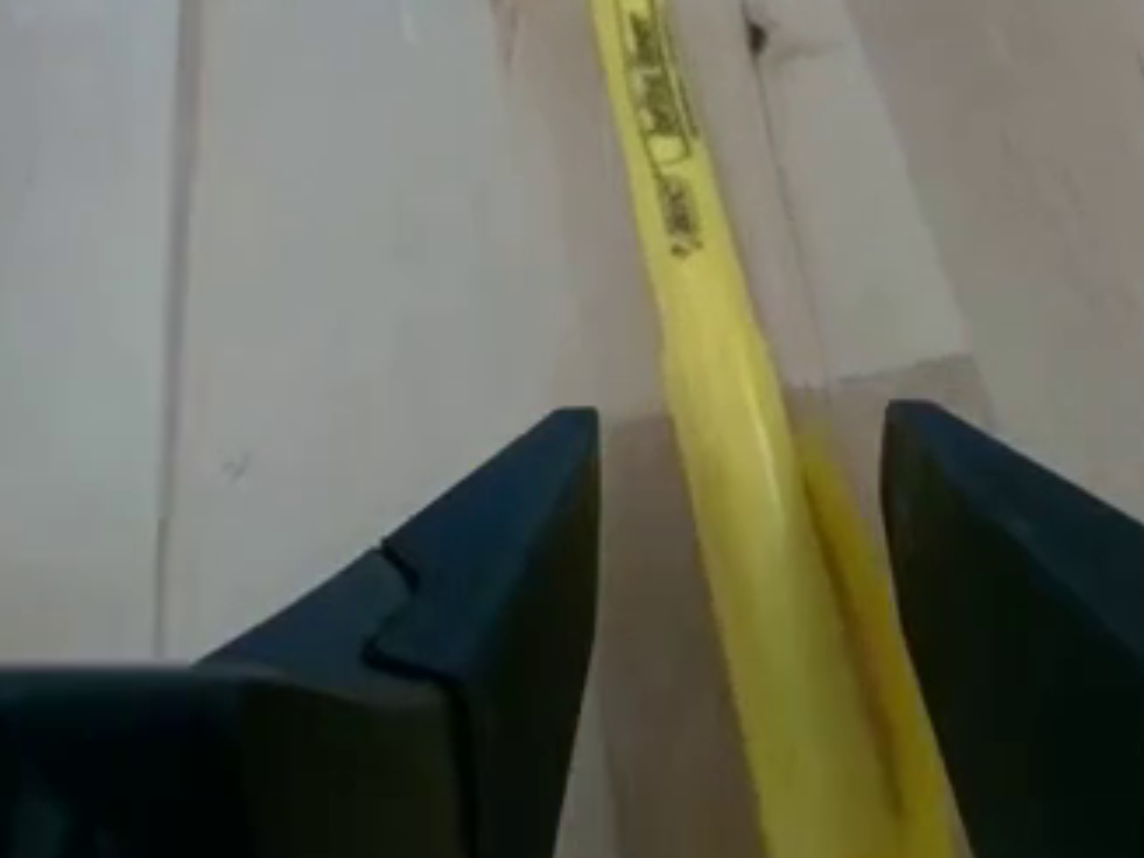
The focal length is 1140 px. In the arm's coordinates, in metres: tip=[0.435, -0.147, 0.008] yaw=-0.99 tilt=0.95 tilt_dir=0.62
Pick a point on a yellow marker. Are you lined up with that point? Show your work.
Yellow marker: at (708, 306)
Going straight down, the gripper lands at: (749, 474)
Gap right in the picture: about -0.003 m
Gap up in the picture: about 0.020 m
Picture right, in the arm's axes = (cos(yaw), sin(yaw)) = (cos(-0.99), sin(-0.99)) = (0.549, -0.836)
Picture up, in the arm's axes = (-sin(yaw), cos(yaw)) = (0.836, 0.549)
Move = gap right * picture right + gap up * picture up = -0.003 * (0.549, -0.836) + 0.020 * (0.836, 0.549) = (0.015, 0.013) m
New position = tip + move = (0.435, -0.147) + (0.015, 0.013) = (0.450, -0.134) m
Distance to move = sqrt(0.015^2 + 0.013^2) = 0.01985 m
Lined up (within 0.02 m)? 0.01985 < 0.02, so yes
